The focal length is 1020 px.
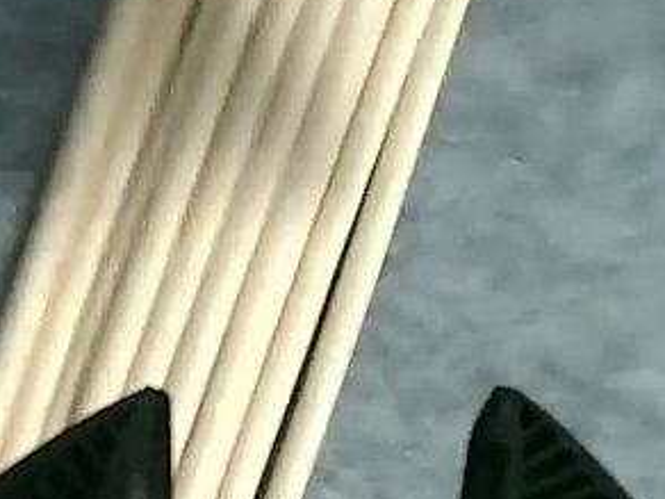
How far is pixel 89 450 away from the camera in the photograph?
0.111 meters

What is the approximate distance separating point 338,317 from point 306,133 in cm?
3.0

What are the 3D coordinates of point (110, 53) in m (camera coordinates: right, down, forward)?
(-0.034, -0.030, 0.153)

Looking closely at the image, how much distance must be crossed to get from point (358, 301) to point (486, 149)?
32mm

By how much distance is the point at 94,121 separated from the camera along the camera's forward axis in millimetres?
154

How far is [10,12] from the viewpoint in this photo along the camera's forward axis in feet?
0.490

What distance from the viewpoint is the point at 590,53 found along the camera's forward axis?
171 mm

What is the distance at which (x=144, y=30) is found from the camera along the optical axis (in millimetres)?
154

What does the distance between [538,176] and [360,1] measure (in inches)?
1.63

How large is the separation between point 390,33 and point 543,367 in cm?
6.2

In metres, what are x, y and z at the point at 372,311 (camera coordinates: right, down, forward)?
(0.006, 0.010, 0.169)

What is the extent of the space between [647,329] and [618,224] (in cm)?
1.9

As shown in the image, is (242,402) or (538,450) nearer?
(538,450)

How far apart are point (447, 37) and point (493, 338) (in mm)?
50

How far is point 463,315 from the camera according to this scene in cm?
17.2

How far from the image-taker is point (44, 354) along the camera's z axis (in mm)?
156

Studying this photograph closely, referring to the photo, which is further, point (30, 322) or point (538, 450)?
point (30, 322)

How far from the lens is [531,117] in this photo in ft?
0.558

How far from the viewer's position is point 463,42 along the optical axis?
0.166m

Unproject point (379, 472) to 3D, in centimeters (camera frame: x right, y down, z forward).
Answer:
(0.8, 3.7, 17.3)

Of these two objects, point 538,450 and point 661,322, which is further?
point 661,322
